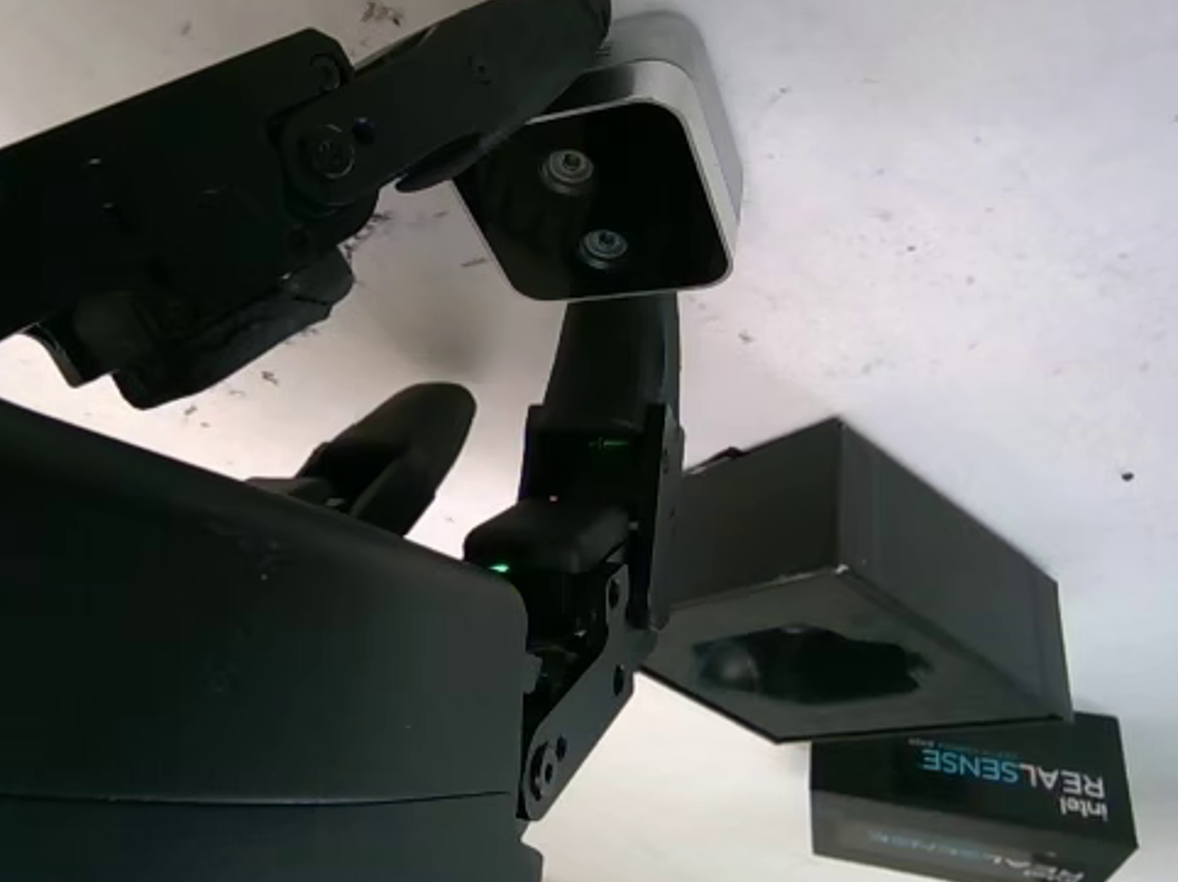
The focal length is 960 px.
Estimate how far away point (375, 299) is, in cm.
22.4
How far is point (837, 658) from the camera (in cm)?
23.0
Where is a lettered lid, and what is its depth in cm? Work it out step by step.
Location: (981, 807)
Endpoints: (811, 839), (1129, 805)
Apparent span = √((1129 - 811)² + (839 - 805)²) = 320 px
Physical span ≈ 10.6 cm
Depth = focal length · physical span / apparent span = 960 · 10.6 / 320 = 31.8 cm
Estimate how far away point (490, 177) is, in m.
0.148
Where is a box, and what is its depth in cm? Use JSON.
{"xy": [861, 585], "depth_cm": 19.6}
